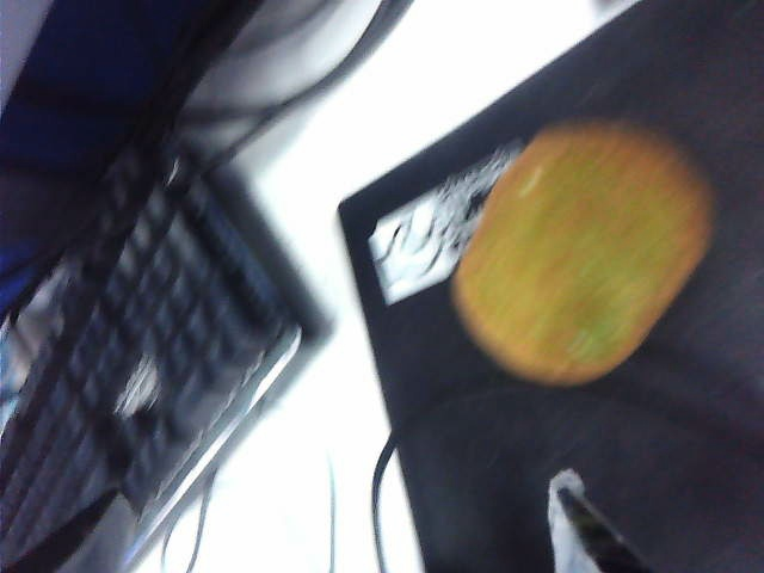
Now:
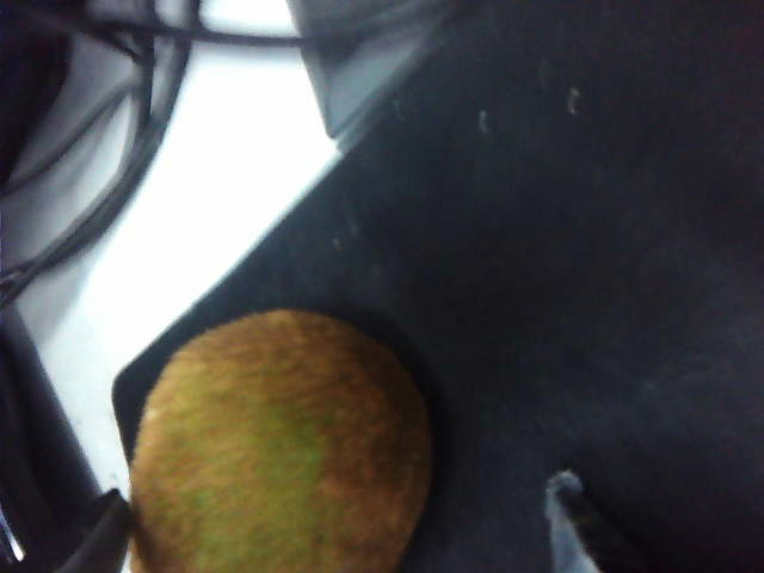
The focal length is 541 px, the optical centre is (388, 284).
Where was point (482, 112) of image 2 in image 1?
out of view
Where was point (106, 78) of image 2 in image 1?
out of view
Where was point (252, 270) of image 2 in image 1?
[492, 105]
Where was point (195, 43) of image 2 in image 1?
out of view
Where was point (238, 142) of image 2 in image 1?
out of view
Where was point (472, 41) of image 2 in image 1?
out of view
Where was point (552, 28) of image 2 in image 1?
out of view
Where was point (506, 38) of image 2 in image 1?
out of view
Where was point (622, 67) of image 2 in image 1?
out of view
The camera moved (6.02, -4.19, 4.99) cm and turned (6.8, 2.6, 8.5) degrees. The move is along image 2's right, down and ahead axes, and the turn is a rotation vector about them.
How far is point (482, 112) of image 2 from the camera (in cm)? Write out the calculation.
Same point in image 1: out of view, so can't triangulate
Estimated depth ≈ 11.4 cm
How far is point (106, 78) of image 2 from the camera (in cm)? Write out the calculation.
Same point in image 1: out of view, so can't triangulate
Estimated depth ≈ 21.6 cm
